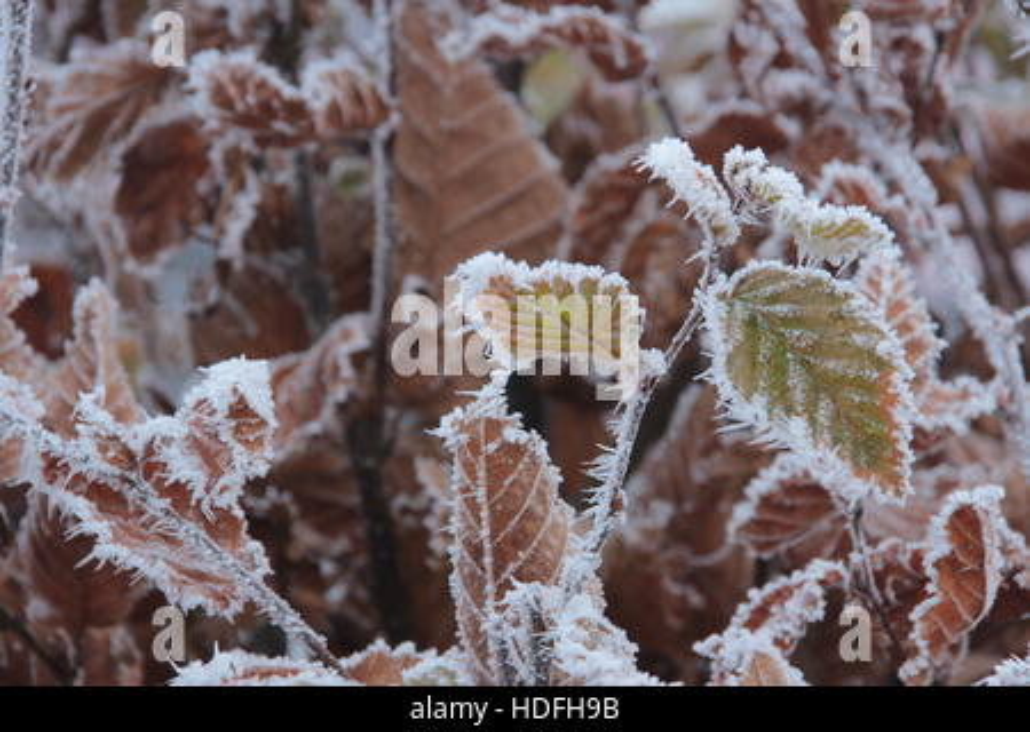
Would a 6.9 centimetres slot accommodate the green leaf at column 813, row 371 widthwise?
1: No 2: Yes
2
What's the distance to the twig at column 637, row 415 from the camera position?
1: 22.4 centimetres 2: 39.1 centimetres
2
real length of the green leaf at column 813, row 371?
1: 2.9 centimetres 2: 5.7 centimetres
2
At what distance from the camera does the green leaf at column 813, row 371 appear?
1: 22.3 centimetres 2: 40.1 centimetres
2
What distance is there between the twig at column 637, row 415 and the green leaf at column 813, row 371?
1: 1.8 centimetres 2: 4.0 centimetres
2
